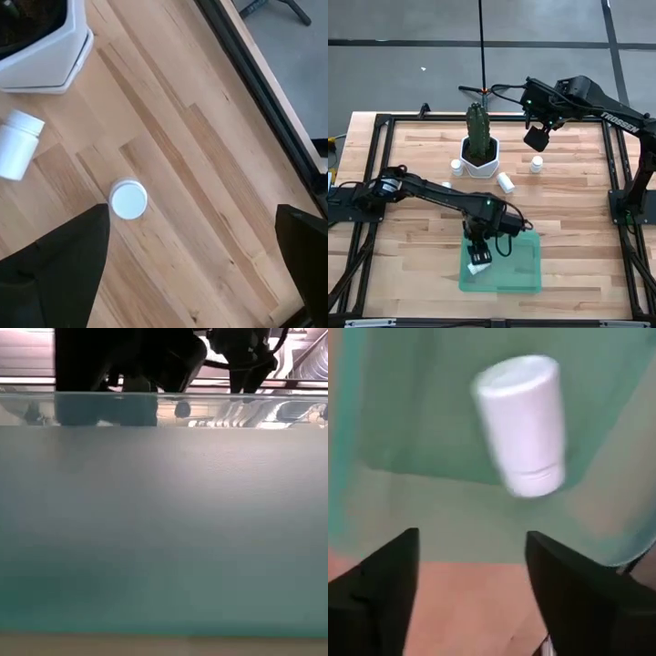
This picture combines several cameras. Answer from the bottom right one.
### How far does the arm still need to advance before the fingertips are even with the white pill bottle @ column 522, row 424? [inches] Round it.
3in

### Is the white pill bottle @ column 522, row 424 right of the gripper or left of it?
right

